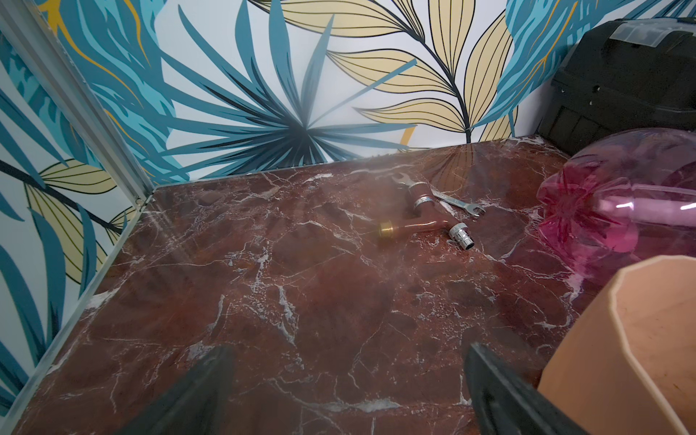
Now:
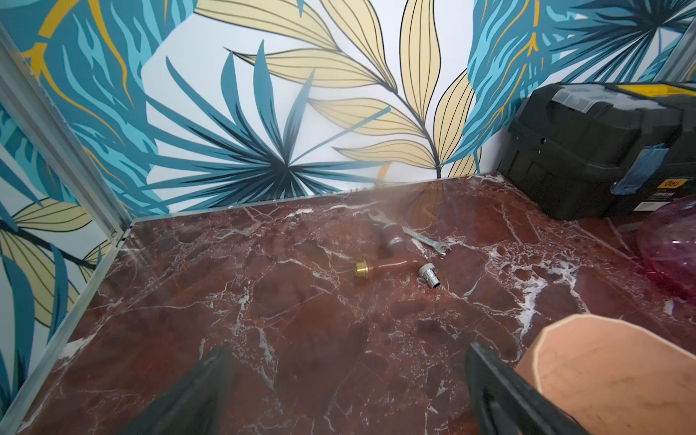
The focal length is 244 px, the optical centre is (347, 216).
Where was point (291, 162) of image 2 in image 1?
[310, 125]
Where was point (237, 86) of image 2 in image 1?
[252, 38]
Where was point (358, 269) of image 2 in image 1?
[382, 229]
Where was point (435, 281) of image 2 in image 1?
[468, 241]
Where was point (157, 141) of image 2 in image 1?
[174, 103]
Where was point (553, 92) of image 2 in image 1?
[612, 30]
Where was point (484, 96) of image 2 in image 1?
[524, 44]
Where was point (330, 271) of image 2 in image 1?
[352, 233]
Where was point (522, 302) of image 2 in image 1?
[570, 266]
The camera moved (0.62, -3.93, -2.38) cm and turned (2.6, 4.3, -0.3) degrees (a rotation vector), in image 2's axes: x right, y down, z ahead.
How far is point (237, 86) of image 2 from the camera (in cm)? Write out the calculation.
Same point in image 1: (252, 38)
Lens distortion: small, but non-square pixels can throw off triangulation
Estimated depth ≈ 38.3 cm
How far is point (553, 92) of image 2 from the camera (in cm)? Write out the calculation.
Same point in image 1: (612, 30)
Lens distortion: small, but non-square pixels can throw off triangulation
Estimated depth ≈ 44.0 cm
